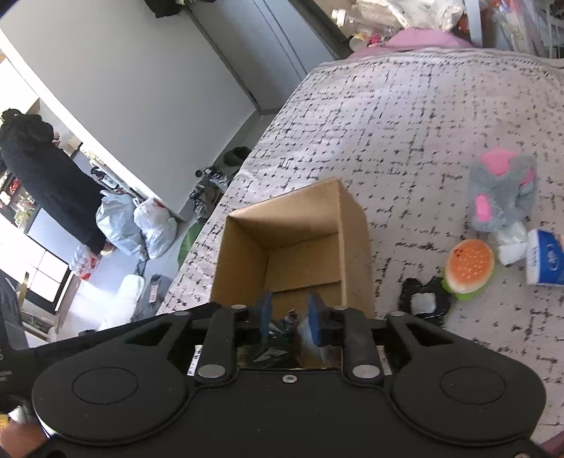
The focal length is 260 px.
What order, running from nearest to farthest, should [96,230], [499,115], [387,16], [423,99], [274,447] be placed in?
[274,447], [499,115], [423,99], [387,16], [96,230]

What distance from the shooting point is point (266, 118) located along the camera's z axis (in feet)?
5.360

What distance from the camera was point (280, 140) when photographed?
0.524 metres

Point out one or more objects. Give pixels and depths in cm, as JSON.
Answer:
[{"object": "burger toy", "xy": [469, 261], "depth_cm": 20.1}]

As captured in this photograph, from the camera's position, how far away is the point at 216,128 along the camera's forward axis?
1.458 metres

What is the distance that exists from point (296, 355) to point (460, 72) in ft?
1.904

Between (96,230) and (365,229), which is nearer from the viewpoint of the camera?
(365,229)

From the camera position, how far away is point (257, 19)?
1.023 m

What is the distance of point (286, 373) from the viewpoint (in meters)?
0.057

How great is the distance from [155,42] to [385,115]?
132.9cm

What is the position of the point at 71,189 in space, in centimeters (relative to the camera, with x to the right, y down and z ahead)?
(-127.4, -25.0, 113.0)

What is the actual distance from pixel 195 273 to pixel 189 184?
1.104 m

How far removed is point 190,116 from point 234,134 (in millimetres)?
332

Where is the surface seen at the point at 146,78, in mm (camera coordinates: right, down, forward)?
(-735, -788, 1033)

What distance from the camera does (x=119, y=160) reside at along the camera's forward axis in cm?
105.0

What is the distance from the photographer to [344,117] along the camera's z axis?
471 millimetres

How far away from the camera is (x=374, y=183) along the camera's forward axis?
1.147ft

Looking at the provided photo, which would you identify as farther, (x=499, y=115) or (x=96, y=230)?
(x=96, y=230)
